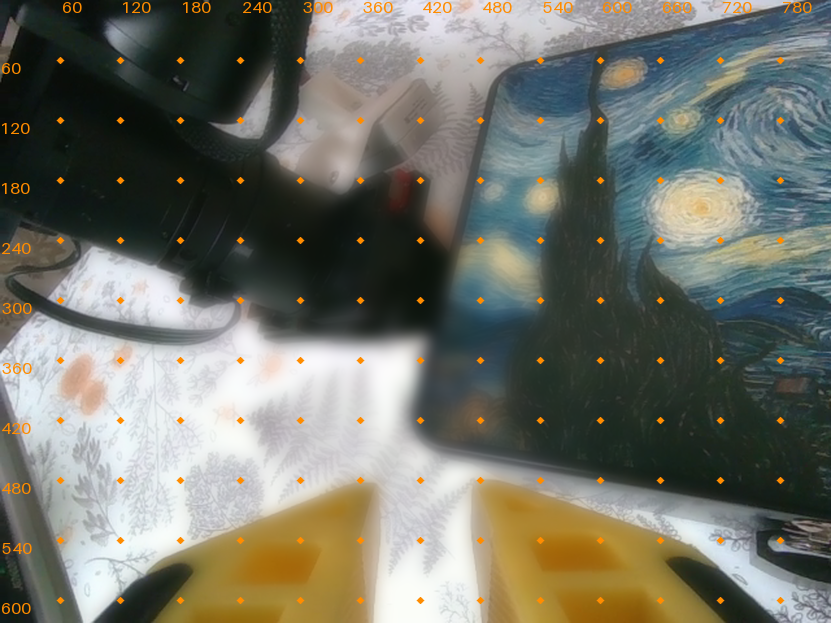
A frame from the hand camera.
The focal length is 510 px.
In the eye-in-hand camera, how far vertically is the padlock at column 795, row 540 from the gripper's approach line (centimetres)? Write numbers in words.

Down: five centimetres

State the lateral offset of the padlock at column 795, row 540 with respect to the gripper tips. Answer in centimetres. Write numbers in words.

Right: ten centimetres

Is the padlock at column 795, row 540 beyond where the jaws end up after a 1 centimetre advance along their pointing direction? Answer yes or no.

Yes

